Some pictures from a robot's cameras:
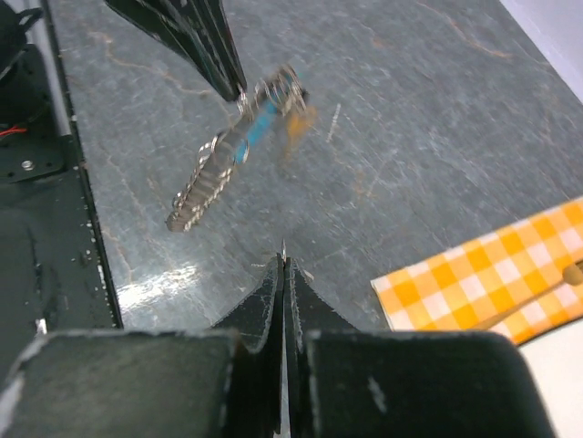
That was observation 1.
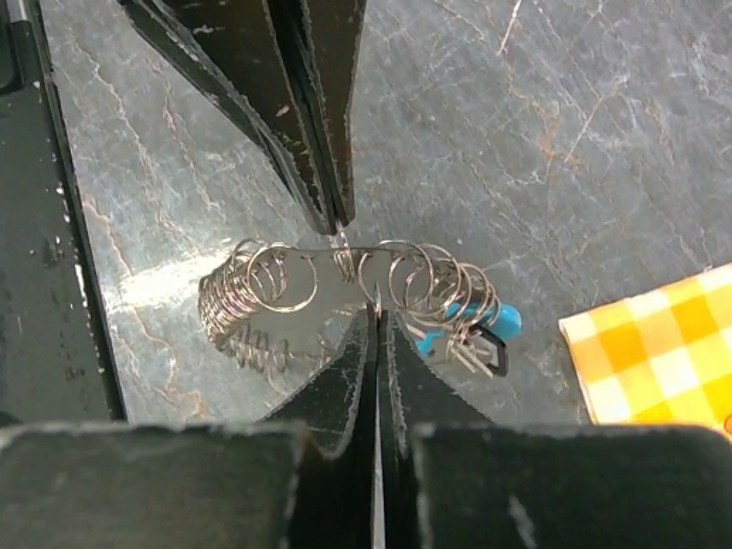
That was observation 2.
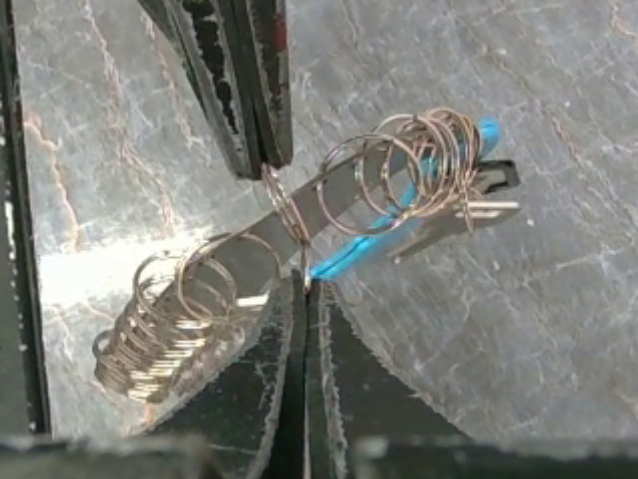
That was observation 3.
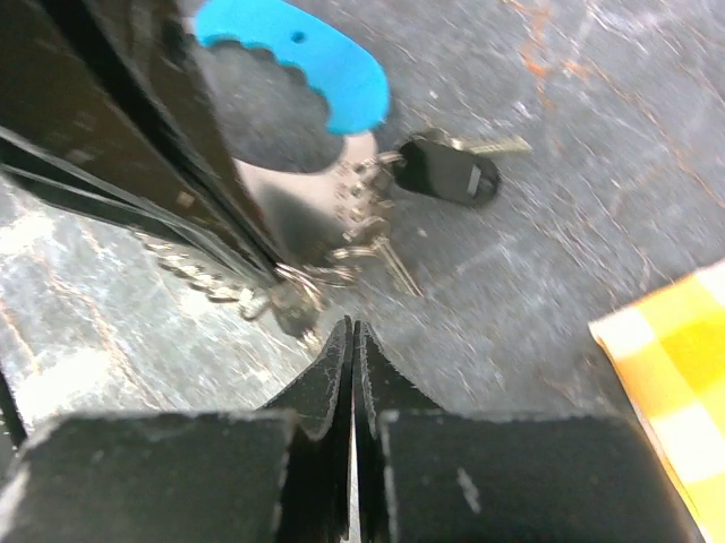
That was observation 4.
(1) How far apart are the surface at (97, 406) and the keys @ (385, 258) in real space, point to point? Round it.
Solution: Roughly 0.16 m
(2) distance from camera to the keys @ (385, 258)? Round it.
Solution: Roughly 0.20 m
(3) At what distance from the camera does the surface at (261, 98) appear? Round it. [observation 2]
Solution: Roughly 0.11 m
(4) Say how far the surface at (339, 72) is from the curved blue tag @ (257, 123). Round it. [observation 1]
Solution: Roughly 0.37 m
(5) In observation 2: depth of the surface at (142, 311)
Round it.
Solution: Roughly 0.33 m
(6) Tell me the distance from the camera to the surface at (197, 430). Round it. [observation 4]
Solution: Roughly 0.03 m
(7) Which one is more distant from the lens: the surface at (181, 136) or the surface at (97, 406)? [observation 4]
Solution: The surface at (97, 406)
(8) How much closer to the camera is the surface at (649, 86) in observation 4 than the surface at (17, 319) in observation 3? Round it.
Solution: 0.15 m
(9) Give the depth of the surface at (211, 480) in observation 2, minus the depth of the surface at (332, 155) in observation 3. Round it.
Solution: -0.32 m
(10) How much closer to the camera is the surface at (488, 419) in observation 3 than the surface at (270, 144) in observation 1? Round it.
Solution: 0.12 m
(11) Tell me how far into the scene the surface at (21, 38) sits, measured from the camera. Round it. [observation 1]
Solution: Roughly 0.35 m
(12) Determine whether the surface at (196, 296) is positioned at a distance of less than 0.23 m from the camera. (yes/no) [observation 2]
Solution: No
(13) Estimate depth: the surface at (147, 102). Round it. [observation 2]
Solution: Roughly 0.36 m
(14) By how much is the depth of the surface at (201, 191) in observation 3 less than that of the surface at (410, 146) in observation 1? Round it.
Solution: 0.12 m
